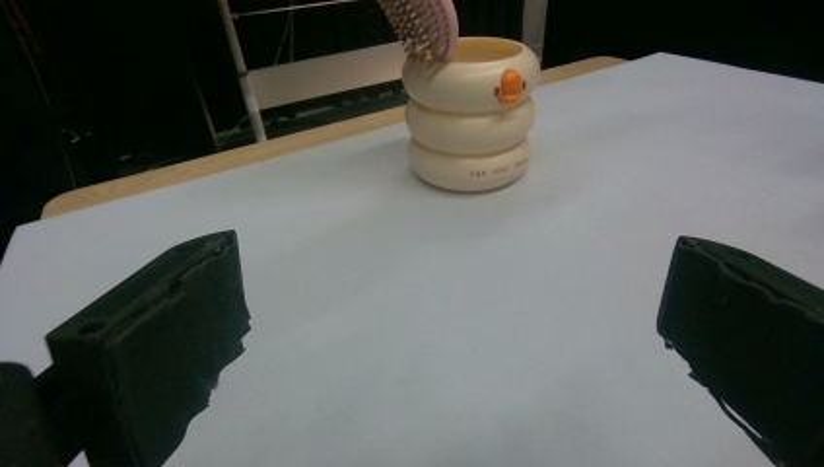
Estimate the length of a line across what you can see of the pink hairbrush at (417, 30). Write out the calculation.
Actual size ≈ 4.2 cm
Opposite edges: (395, 30), (457, 30)
Size in pixels = 457 - 395 = 62 px
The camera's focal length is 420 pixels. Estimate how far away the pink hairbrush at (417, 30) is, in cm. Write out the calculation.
Depth = focal length · actual size / size in pixels = 420 · 4.2 / 62 = 28.5 cm
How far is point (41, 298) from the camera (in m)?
0.266
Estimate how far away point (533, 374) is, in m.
0.201
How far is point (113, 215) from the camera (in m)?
0.343
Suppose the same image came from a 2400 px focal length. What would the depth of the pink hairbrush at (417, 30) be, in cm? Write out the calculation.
Depth = focal length · actual size / size in pixels = 2400 · 4.2 / 62 = 162.6 cm
